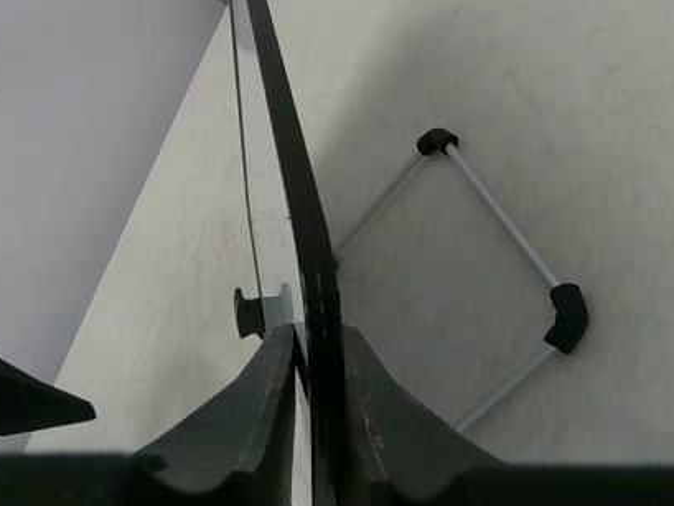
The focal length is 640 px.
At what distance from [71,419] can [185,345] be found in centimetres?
10.7

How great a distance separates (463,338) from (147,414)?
327 mm

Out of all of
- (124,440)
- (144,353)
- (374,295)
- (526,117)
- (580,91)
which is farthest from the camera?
(144,353)

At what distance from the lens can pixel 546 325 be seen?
0.811 feet

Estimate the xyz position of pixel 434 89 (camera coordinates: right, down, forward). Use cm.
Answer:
(5.6, -9.4, 37.5)

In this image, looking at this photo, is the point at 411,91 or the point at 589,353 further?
the point at 411,91

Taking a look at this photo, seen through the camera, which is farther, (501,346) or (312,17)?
(312,17)

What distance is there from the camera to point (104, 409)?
0.598 metres

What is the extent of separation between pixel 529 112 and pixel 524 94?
13mm

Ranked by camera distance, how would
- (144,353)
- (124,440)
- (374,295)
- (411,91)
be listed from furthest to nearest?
(144,353)
(124,440)
(411,91)
(374,295)

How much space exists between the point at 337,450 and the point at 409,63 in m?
0.332

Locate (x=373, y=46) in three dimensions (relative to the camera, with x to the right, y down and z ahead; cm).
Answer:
(2.5, -14.5, 45.7)

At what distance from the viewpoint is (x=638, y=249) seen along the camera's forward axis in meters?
0.231

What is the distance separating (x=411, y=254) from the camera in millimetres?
329

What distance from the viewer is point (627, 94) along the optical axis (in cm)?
26.4

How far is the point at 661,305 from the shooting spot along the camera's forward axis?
0.708 ft

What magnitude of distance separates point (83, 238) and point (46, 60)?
0.717ft

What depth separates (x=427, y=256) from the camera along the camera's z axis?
31.8 centimetres

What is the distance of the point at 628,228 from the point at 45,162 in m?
0.717

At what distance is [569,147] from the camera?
277 mm

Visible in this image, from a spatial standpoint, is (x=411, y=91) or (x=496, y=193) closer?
(x=496, y=193)

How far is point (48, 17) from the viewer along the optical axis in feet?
2.490

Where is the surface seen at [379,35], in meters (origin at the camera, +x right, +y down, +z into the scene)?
(0.030, -0.153, 0.457)
